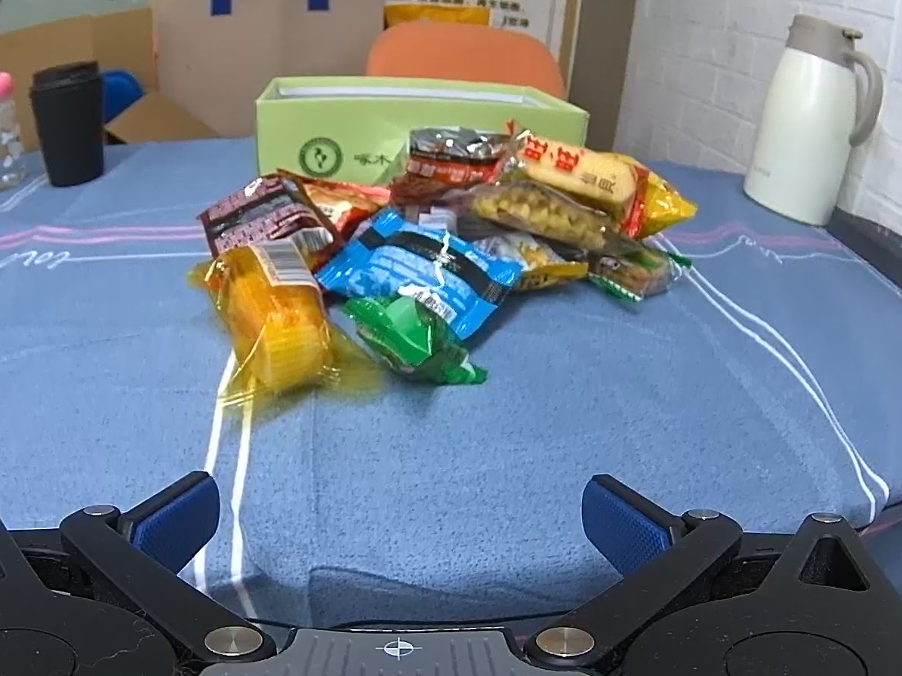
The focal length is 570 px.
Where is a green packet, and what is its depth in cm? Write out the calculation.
Position in the image: (412, 341)
Edges: (370, 297), (457, 384)
Apparent span = √((457 − 370)² + (384 − 297)²) = 123 px
Physical span ≈ 5.9 cm
Depth = focal length × physical span / apparent span = 570 × 5.9 / 123 = 27.3 cm
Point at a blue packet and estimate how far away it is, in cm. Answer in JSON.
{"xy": [416, 269], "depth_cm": 31.0}
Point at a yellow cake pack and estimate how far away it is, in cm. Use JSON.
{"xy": [274, 318], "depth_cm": 24.7}
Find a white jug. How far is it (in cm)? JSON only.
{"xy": [805, 126], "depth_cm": 51.2}
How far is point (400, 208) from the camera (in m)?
0.38
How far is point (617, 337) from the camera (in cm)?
31.4
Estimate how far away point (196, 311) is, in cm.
31.3
